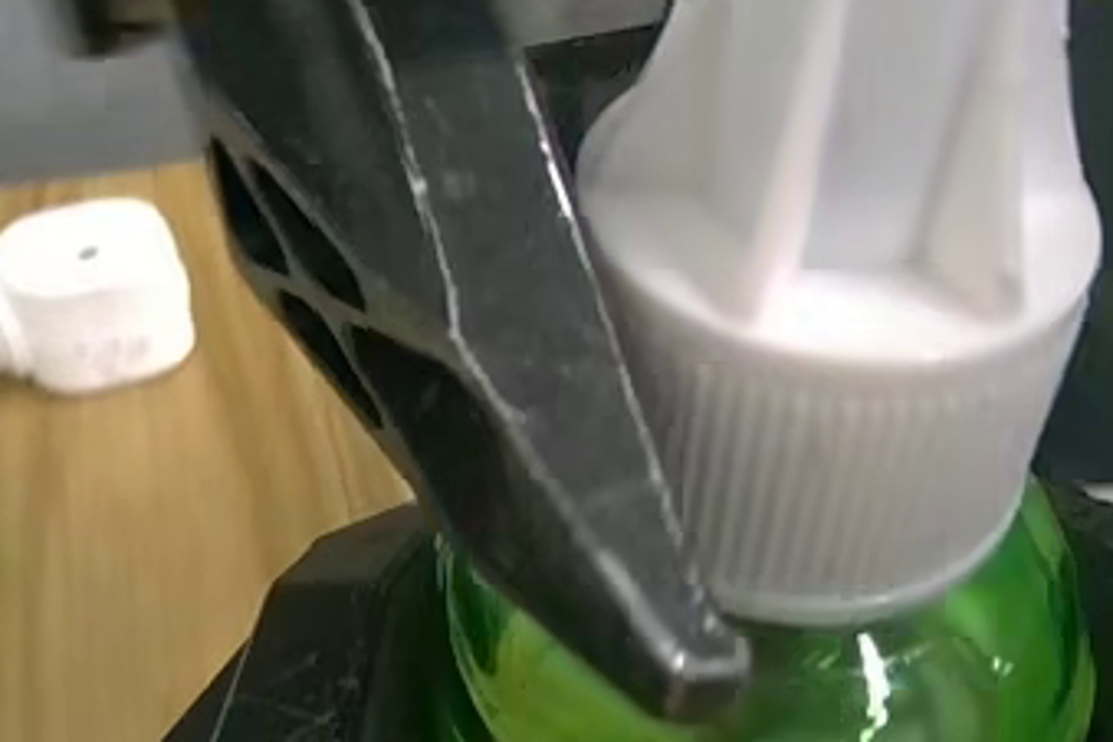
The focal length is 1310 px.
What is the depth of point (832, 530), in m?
0.061
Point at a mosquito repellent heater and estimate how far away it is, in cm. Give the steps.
Location: (67, 300)
Edges: (46, 212), (91, 393)
Size in pixels = √((91 - 46)² + (393 - 212)²) = 187 px
Actual size ≈ 5.5 cm
Distance from the camera = focal length · actual size / size in pixels = 1310 · 5.5 / 187 = 38.5 cm
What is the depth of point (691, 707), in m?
0.068
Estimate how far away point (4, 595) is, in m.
0.337
